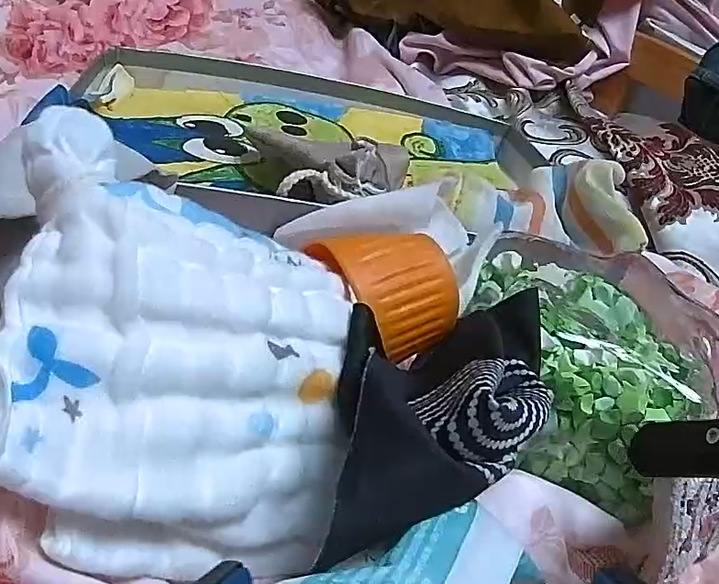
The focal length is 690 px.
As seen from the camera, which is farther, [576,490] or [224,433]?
[576,490]

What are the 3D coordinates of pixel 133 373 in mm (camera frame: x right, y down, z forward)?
(-52, 17, 151)

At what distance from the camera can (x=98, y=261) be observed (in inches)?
6.11

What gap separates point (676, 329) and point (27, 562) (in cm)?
29.8

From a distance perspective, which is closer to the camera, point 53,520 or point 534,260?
point 53,520

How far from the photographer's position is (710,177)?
0.49m

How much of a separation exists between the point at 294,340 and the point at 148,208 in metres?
0.05

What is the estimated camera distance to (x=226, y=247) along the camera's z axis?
0.614 ft

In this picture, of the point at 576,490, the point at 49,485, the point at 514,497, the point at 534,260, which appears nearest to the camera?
the point at 49,485

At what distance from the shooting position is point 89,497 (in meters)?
0.14

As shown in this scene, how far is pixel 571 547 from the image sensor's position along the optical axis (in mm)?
224

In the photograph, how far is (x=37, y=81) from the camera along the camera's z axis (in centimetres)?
48.0

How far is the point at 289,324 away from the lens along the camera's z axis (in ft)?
0.61

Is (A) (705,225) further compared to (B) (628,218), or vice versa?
(A) (705,225)

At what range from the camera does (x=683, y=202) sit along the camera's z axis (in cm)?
48.2

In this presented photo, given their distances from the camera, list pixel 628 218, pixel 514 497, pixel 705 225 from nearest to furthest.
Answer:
pixel 514 497
pixel 628 218
pixel 705 225

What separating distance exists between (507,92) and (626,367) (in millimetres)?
481

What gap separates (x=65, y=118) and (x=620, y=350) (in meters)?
0.23

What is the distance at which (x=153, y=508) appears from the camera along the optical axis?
0.14 m

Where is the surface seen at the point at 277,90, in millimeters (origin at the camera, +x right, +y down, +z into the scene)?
(-68, -166, 545)

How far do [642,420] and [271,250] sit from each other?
155 millimetres

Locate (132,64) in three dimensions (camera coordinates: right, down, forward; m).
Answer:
(-0.181, -0.186, 0.508)

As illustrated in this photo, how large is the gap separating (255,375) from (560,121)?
0.52m
